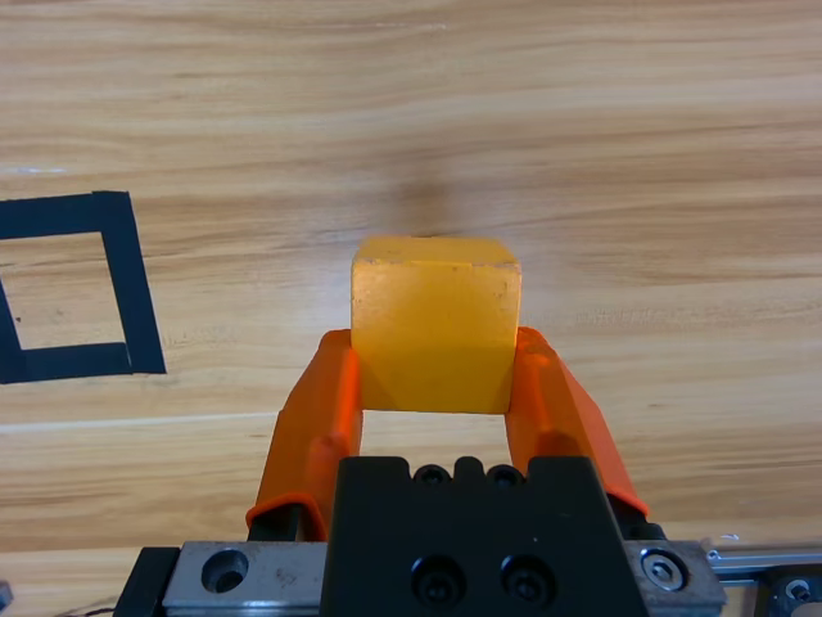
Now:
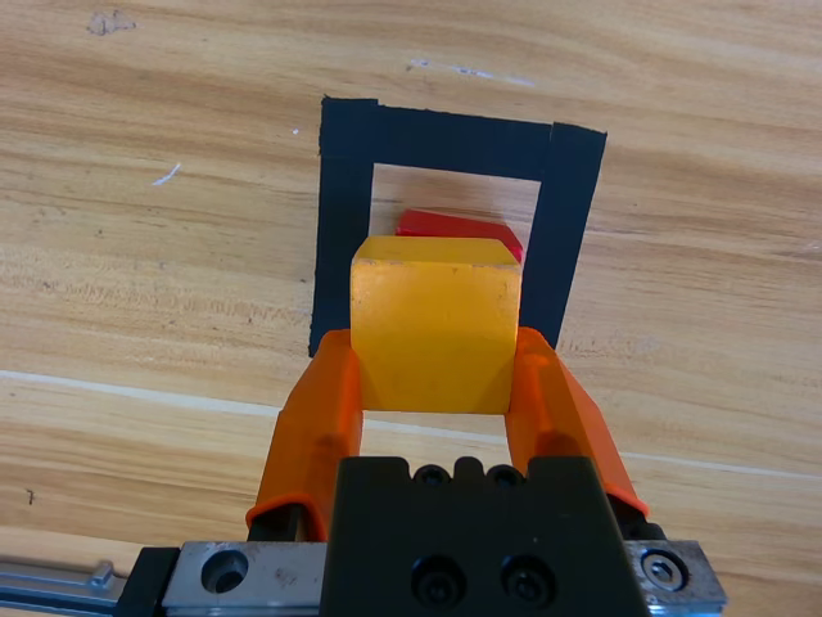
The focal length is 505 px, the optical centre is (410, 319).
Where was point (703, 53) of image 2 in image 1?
[165, 129]
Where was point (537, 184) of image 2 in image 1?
[99, 234]
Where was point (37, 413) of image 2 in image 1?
out of view
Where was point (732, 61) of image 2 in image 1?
[186, 130]
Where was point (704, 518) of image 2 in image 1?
hidden
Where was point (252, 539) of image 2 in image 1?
on the gripper
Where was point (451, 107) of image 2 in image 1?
[23, 195]
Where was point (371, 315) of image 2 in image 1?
moved
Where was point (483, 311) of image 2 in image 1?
moved
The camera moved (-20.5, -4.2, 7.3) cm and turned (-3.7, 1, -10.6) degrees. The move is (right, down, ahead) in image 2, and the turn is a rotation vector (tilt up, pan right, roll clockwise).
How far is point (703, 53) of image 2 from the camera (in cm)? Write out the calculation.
Same point in image 1: (165, 129)
Lens distortion: small
Without the rotation = (165, 129) rotated by (3.7, -1, 10.6) degrees = (190, 44)
Disparity in x = 190 − 703 = -513 px
Pixels from centre = 190 − 410 = -220 px
Depth = (focal length × move right − pixels from centre × move ahead) ÷ disparity = (505 × (-20.5) − (-220) × 7.3) ÷ (-513) = (-10352.5 − (-1606)) ÷ (-513) = -8746.5 ÷ (-513) = 17.0 cm
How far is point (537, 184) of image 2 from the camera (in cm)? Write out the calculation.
Same point in image 1: (99, 234)
Lens distortion: small
Without the rotation = (99, 234) rotated by (3.7, -1, 10.6) degrees = (106, 141)
Disparity in x = 106 − 537 = -431 px
Pixels from centre = 106 − 410 = -304 px
Depth = (focal length × move right − pixels from centre × move ahead) ÷ disparity = (505 × (-20.5) − (-304) × 7.3) ÷ (-431) = (-10352.5 − (-2219.2)) ÷ (-431) = -8133.3 ÷ (-431) = 18.9 cm
